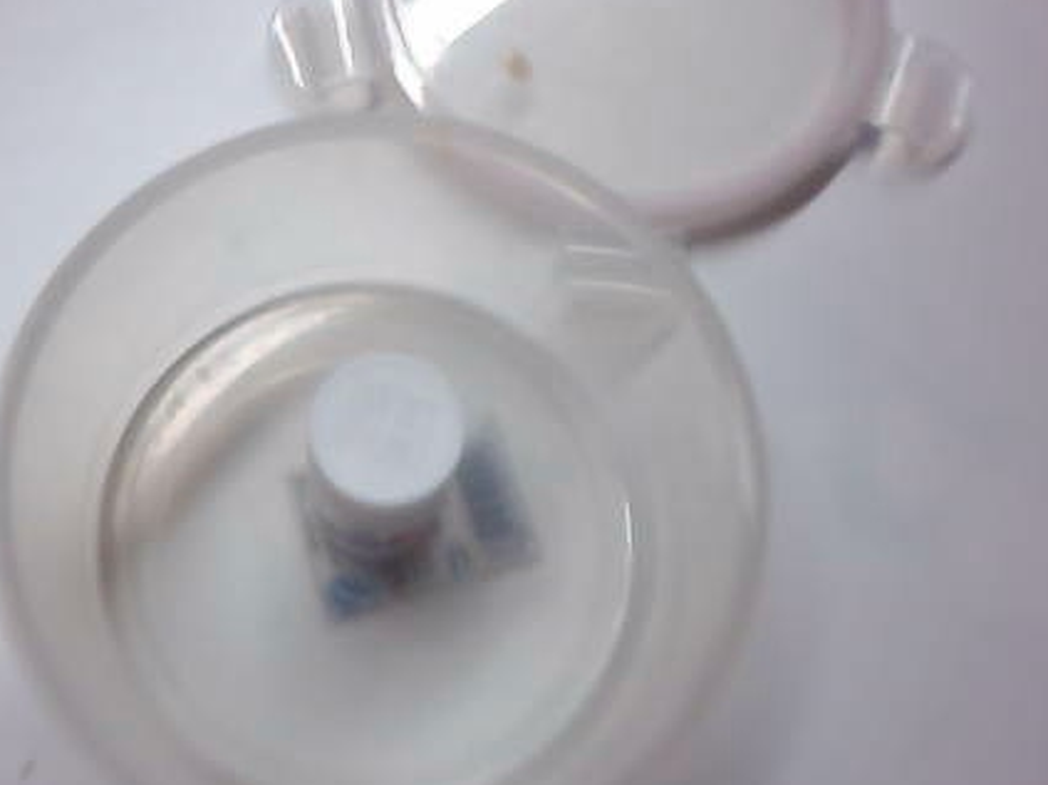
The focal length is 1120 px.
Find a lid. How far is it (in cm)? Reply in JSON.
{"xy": [652, 3], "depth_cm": 33.9}
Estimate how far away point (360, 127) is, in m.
0.246
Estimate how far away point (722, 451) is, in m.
0.304
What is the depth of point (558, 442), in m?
0.301
